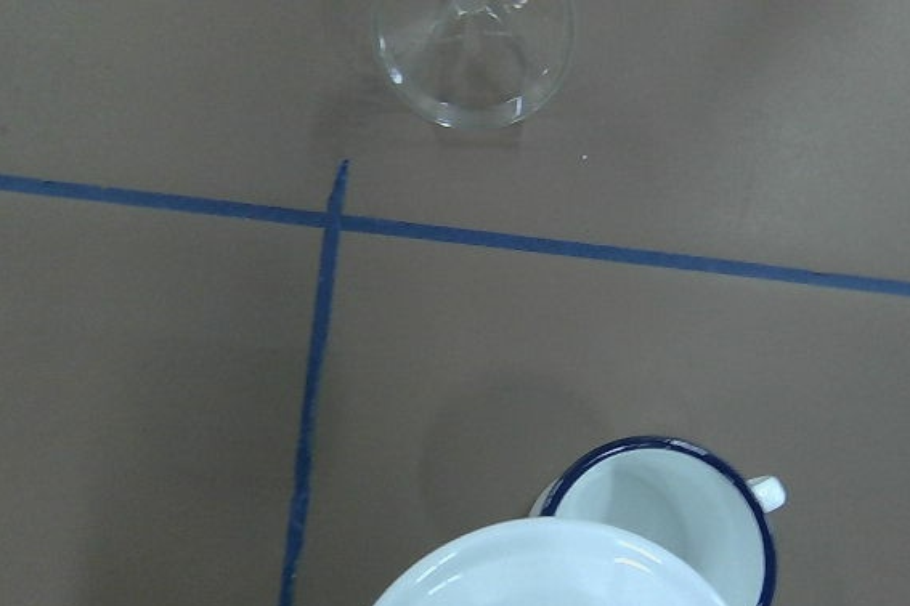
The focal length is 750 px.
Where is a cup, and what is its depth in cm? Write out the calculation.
Position in the image: (660, 488)
Endpoints: (581, 457), (773, 562)
Size in pixels = √((773 - 581)² + (562 - 457)²) = 219 px
True size ≈ 10.0 cm
Distance = focal length · true size / size in pixels = 750 · 10.0 / 219 = 34.2 cm
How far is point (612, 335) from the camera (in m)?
0.447
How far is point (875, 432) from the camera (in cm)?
45.4
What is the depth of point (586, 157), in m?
0.465
